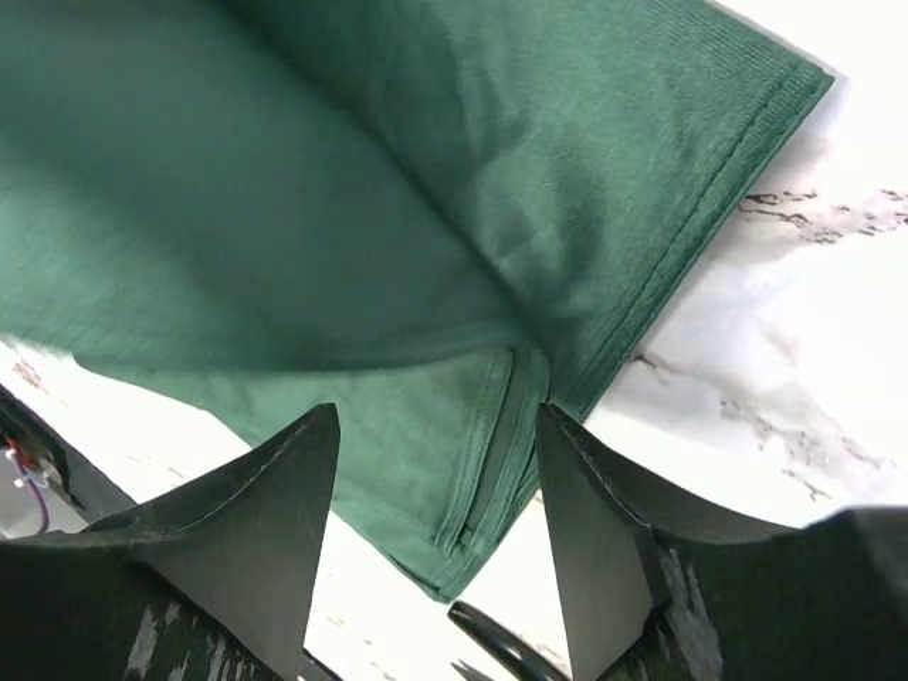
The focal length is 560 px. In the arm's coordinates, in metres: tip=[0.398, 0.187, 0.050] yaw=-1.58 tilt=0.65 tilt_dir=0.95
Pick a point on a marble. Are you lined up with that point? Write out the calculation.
Marble: at (761, 396)
Spot straight below the gripper: (486, 368)
Error right in the picture ~ 0.073 m
Error up in the picture ~ 0.014 m (measured in the arm's xy plane; from this camera angle, the point appears below the landing spot)
Picture right, in the arm's axes = (cos(yaw), sin(yaw)) = (cos(-1.58), sin(-1.58)) = (-0.009, -1.000)
Picture up, in the arm's axes = (-sin(yaw), cos(yaw)) = (1.000, -0.009)
Move = error right * picture right + error up * picture up = 0.073 * (-0.009, -1.000) + 0.014 * (1.000, -0.009) = (0.013, -0.073) m
New position = tip + move = (0.398, 0.187) + (0.013, -0.073) = (0.411, 0.114) m
Length of the move = sqrt(0.013**2 + (-0.073)**2) = 0.074 m
Lined up (within 0.02 m)? 0.074 >= 0.02, so no
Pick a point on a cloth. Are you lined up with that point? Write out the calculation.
Cloth: at (417, 213)
Spot straight below the gripper: (486, 368)
Error right in the picture ~ -0.016 m
Error up in the picture ~ 0.048 m
Picture right, in the arm's axes = (cos(yaw), sin(yaw)) = (cos(-1.58), sin(-1.58)) = (-0.009, -1.000)
Picture up, in the arm's axes = (-sin(yaw), cos(yaw)) = (1.000, -0.009)
Move = error right * picture right + error up * picture up = -0.016 * (-0.009, -1.000) + 0.048 * (1.000, -0.009) = (0.048, 0.016) m
New position = tip + move = (0.398, 0.187) + (0.048, 0.016) = (0.446, 0.203) m
Length of the move = sqrt(0.048**2 + 0.016**2) = 0.051 m
Lined up (within 0.02 m)? 0.051 >= 0.02, so no
